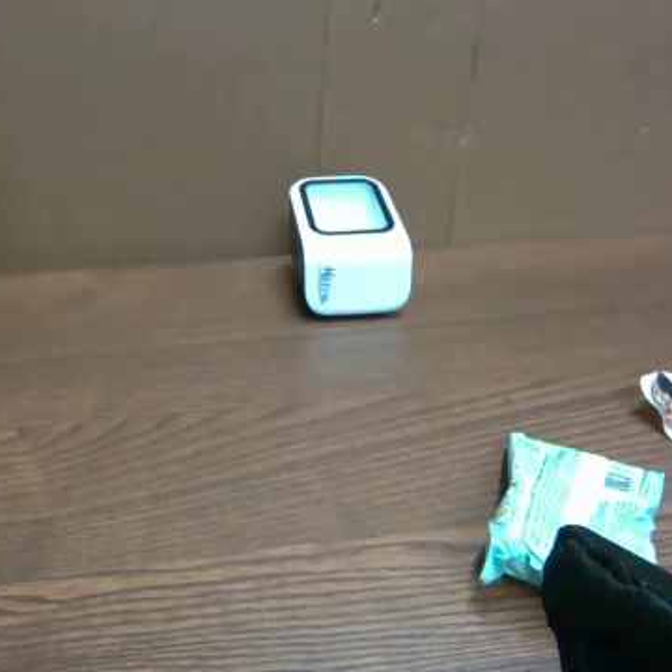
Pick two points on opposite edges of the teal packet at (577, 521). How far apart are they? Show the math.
Real span ≈ 7.2 cm
Edges: (498, 507), (650, 535)
Apparent span = sqrt((650 - 498)^2 + (535 - 507)^2) = 155 px
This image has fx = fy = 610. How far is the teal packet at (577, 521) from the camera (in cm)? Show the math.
Depth = focal length * real span / apparent span = 610 * 7.2 / 155 = 28.3 cm
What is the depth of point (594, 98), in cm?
59.4
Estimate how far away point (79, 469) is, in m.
0.357
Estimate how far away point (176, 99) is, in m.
0.555
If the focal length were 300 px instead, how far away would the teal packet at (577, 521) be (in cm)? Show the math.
Depth = focal length * real span / apparent span = 300 * 7.2 / 155 = 13.9 cm
